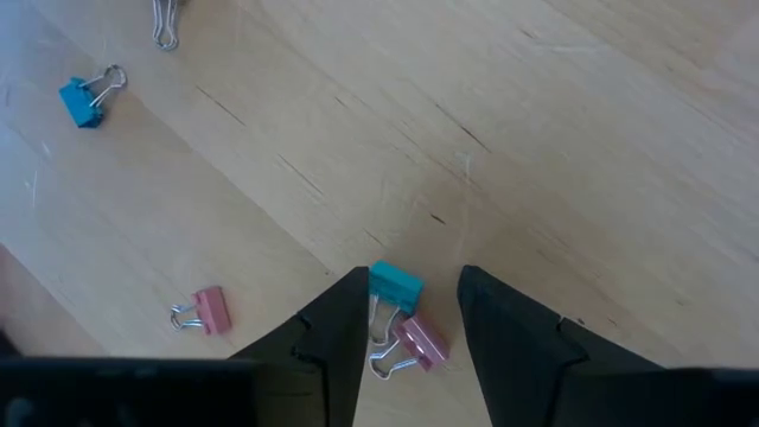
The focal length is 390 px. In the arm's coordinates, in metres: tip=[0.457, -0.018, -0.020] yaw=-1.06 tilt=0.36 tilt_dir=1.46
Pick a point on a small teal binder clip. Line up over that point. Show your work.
Small teal binder clip: pixel (83, 102)
Where the gripper would land: (418, 284)
Gap right in the picture ≈ -0.093 m
Gap up in the picture ≈ 0.052 m
Picture right, in the arm's axes = (cos(yaw), sin(yaw)) = (cos(-1.06), sin(-1.06)) = (0.489, -0.872)
Picture up, in the arm's axes = (-sin(yaw), cos(yaw)) = (0.872, 0.489)
Move = gap right × picture right + gap up × picture up = -0.093 × (0.489, -0.872) + 0.052 × (0.872, 0.489) = (0.000, 0.107) m
Goal = tip + move = (0.457, -0.018) + (0.000, 0.107) = (0.457, 0.089) m
Length of the move = √(0.000² + 0.107²) = 0.107 m
Lined up already (within 0.02 m)? 0.107 ≥ 0.02, so no
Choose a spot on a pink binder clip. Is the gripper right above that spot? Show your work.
Pink binder clip: pixel (209, 306)
Where the gripper would land: (418, 284)
Gap right in the picture ≈ -0.053 m
Gap up in the picture ≈ -0.004 m
Picture right, in the arm's axes = (cos(yaw), sin(yaw)) = (cos(-1.06), sin(-1.06)) = (0.489, -0.872)
Picture up, in the arm's axes = (-sin(yaw), cos(yaw)) = (0.872, 0.489)
Move = gap right × picture right + gap up × picture up = -0.053 × (0.489, -0.872) + (-0.004) × (0.872, 0.489) = (-0.029, 0.044) m
Goal = tip + move = (0.457, -0.018) + (-0.029, 0.044) = (0.428, 0.026) m
Length of the move = √((-0.029)² + 0.044²) = 0.053 m
Lined up (within 0.02 m)? 0.053 ≥ 0.02, so no
